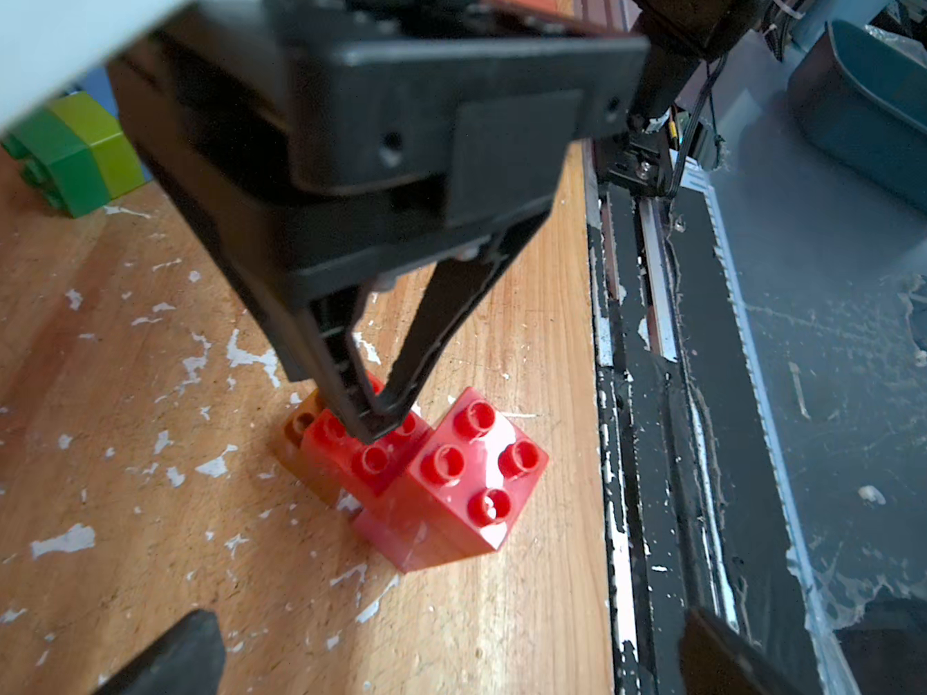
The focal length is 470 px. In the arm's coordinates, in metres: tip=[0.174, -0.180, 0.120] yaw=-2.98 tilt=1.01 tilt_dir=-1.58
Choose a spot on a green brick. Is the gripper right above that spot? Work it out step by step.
Green brick: pixel (61, 169)
Spot straight below the gripper: (379, 641)
Error right in the picture: about -0.157 m
Error up in the picture: about 0.170 m
Picture right, in the arm's axes = (cos(yaw), sin(yaw)) = (cos(-2.98), sin(-2.98)) = (-0.987, -0.161)
Picture up, in the arm's axes = (-sin(yaw), cos(yaw)) = (0.161, -0.987)
Move = error right * picture right + error up * picture up = -0.157 * (-0.987, -0.161) + 0.170 * (0.161, -0.987) = (0.182, -0.143) m
Goal = tip + move = (0.174, -0.180) + (0.182, -0.143) = (0.356, -0.323) m
Distance to move = sqrt(0.182^2 + (-0.143)^2) = 0.231 m
Lined up (within 0.02 m)? 0.231 >= 0.02, so no
